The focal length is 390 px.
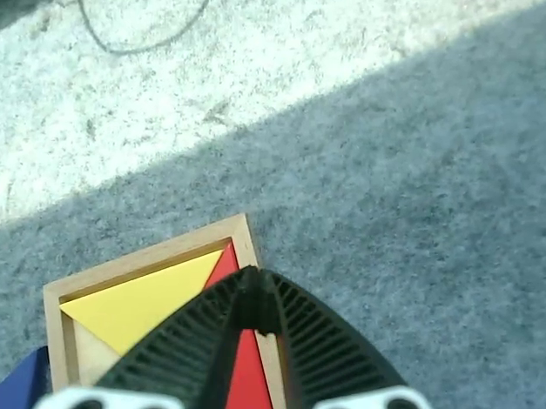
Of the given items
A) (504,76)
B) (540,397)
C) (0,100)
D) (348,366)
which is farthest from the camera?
(0,100)

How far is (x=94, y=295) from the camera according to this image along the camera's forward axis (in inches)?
7.95

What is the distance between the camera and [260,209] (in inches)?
7.59

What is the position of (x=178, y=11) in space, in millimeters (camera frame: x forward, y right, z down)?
(235, -56, -114)

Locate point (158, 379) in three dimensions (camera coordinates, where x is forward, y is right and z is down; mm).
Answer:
(82, -24, 36)

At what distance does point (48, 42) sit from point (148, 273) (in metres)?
0.177

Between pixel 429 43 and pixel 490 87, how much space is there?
1.40 inches

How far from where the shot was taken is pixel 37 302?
0.730 feet

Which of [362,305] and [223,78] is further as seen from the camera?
[223,78]

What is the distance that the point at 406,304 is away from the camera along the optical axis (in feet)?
0.539

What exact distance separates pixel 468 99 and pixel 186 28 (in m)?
0.159

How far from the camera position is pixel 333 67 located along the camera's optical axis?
0.197 m

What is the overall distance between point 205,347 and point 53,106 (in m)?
0.221

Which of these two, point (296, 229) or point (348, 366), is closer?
point (348, 366)

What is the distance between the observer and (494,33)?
0.576ft

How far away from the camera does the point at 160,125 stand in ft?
0.729

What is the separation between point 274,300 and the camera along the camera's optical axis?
0.369 feet

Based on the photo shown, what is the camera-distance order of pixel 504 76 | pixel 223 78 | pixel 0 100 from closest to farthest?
pixel 504 76 < pixel 223 78 < pixel 0 100

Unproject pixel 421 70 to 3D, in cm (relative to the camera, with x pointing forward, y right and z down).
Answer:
(18.2, 6.9, -6.2)

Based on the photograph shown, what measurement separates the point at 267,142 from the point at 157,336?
0.126 metres

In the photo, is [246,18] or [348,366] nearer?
[348,366]

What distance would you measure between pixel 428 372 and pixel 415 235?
55mm

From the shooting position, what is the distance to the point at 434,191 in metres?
0.168
